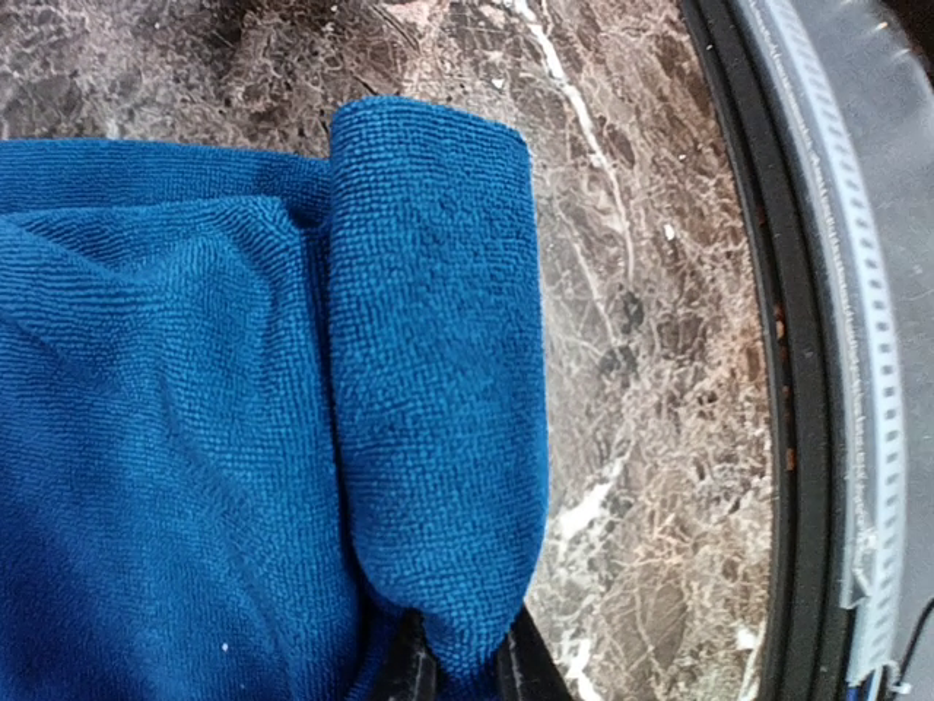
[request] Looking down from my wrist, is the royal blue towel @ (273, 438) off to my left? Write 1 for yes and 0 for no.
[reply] 1
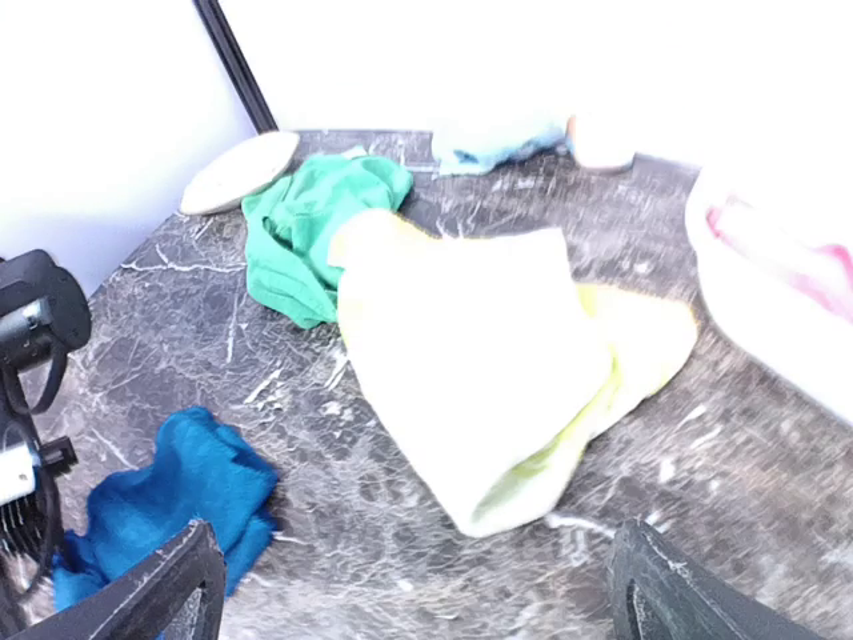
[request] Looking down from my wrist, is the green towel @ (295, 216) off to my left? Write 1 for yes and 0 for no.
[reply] 1
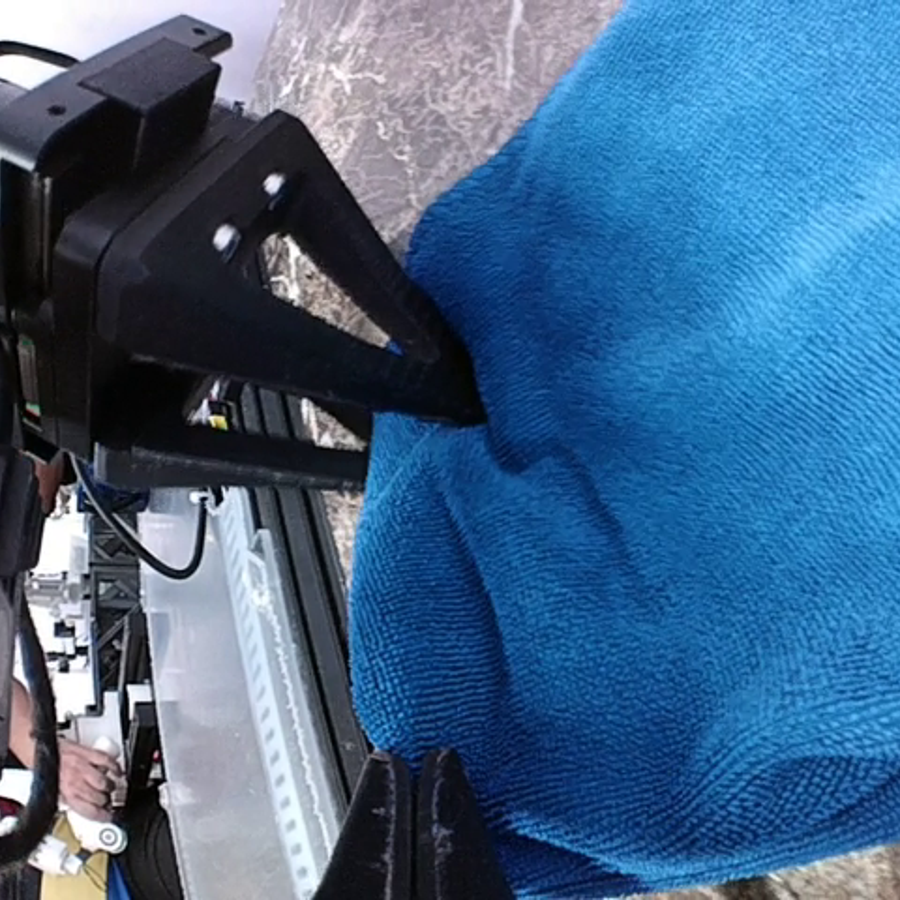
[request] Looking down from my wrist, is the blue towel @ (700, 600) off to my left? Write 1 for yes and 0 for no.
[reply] 0
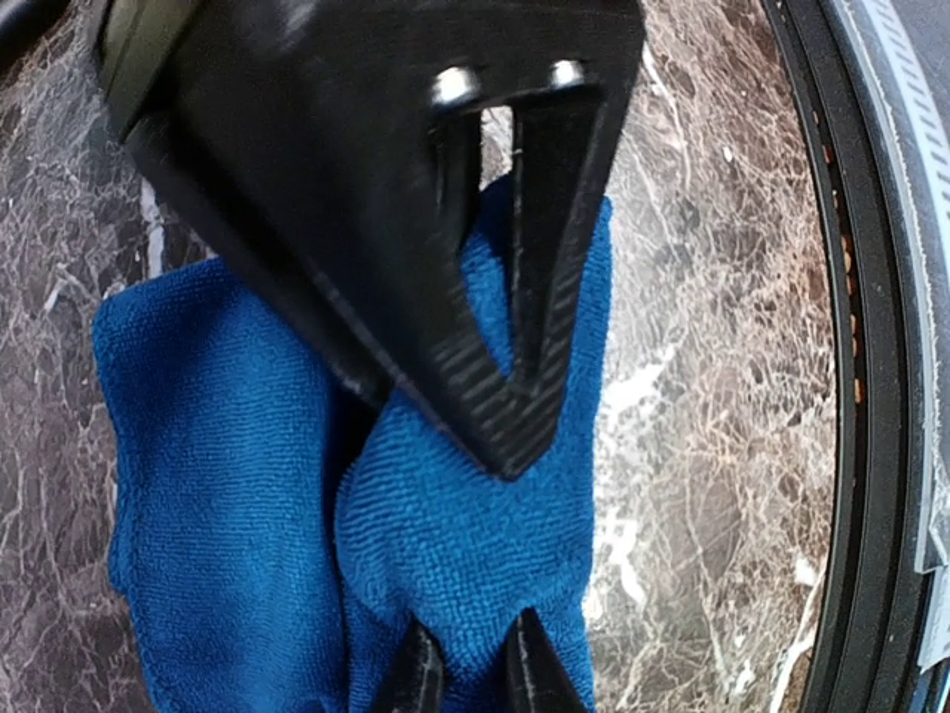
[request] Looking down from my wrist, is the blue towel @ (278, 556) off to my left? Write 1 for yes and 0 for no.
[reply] 1
